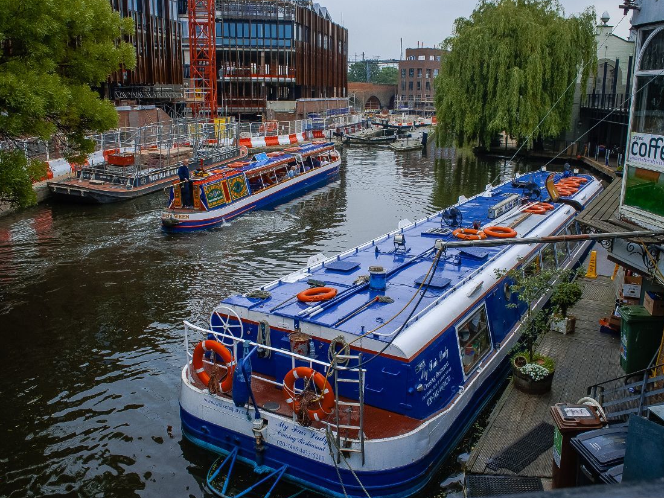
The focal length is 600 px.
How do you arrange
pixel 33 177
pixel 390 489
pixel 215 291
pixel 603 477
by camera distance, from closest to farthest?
pixel 603 477 < pixel 390 489 < pixel 33 177 < pixel 215 291

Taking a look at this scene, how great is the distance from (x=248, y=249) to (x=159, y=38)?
117 ft

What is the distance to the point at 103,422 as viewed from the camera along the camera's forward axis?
11053mm

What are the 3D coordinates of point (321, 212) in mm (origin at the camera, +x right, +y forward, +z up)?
(-514, 29207, 1773)

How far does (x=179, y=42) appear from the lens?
178 feet

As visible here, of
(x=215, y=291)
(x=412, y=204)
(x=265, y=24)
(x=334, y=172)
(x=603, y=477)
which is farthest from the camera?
(x=265, y=24)

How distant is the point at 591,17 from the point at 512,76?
801 cm

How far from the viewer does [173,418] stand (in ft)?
36.6

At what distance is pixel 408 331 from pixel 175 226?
17.3 m

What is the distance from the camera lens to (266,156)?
33.2m

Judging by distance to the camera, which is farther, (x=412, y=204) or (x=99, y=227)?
(x=412, y=204)

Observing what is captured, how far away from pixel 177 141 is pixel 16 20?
2844 centimetres

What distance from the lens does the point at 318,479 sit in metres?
8.69

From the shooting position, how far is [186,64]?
75353 millimetres

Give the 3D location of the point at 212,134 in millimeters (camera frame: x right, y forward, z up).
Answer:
(-8696, 43475, 8328)

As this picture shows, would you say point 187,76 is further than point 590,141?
Yes

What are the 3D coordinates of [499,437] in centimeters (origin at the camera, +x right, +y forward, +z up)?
(268, 946, -302)

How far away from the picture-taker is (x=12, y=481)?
947 cm

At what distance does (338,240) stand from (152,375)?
12263 mm

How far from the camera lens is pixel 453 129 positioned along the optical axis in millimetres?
42732

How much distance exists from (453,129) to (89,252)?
2885 cm

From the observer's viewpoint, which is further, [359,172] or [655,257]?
[359,172]

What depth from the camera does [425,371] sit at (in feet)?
29.4
